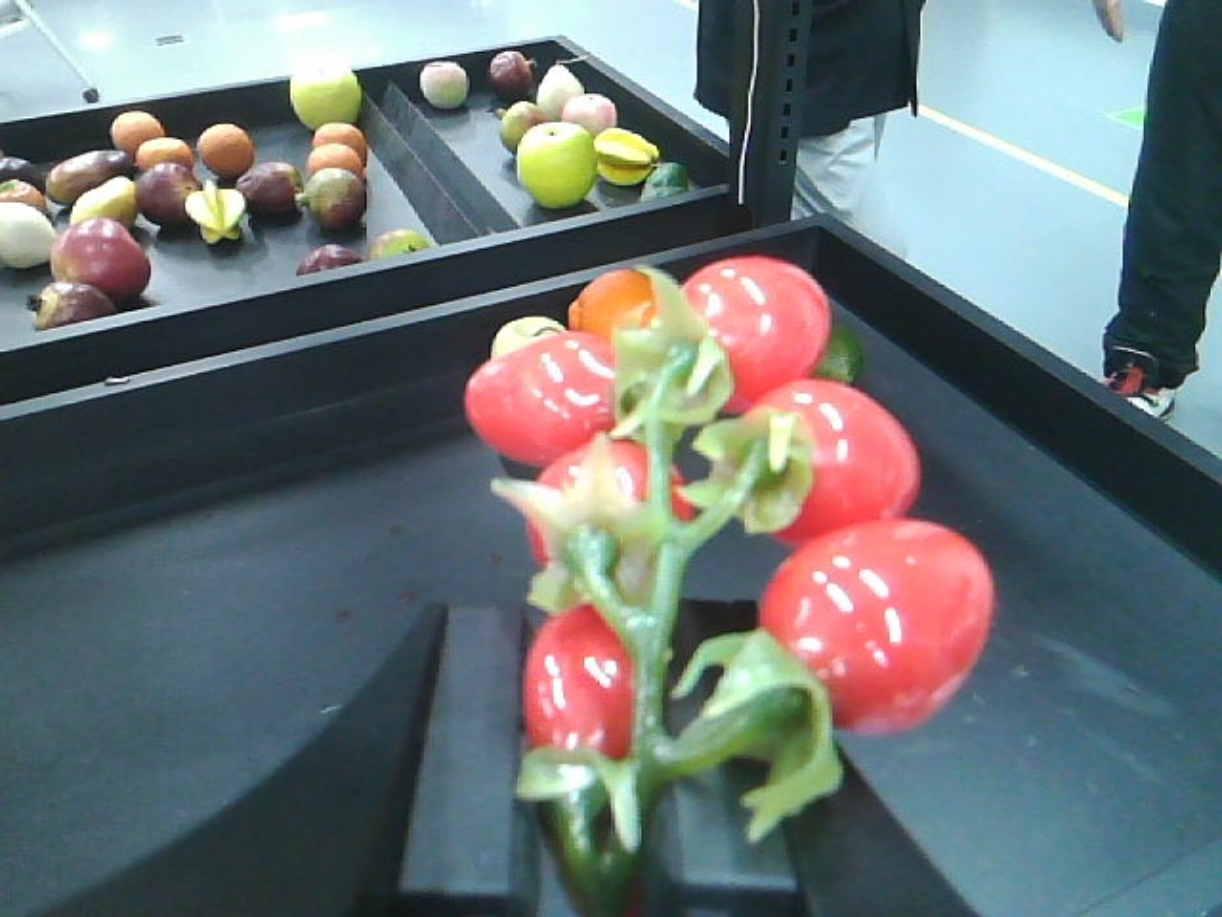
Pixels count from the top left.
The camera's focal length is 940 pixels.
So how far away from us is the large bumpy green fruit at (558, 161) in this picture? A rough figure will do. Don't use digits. one hundred twenty-one centimetres
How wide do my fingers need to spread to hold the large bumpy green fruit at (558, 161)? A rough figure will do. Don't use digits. ten centimetres
